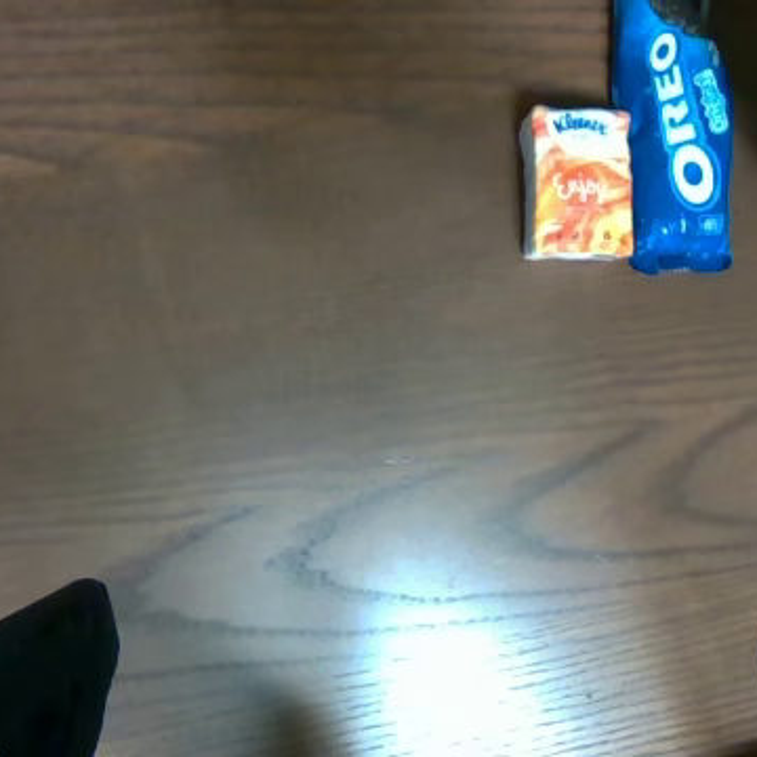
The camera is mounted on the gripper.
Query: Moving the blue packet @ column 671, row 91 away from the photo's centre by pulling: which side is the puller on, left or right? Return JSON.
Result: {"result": "right"}
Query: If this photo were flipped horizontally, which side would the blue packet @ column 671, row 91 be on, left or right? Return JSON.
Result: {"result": "left"}
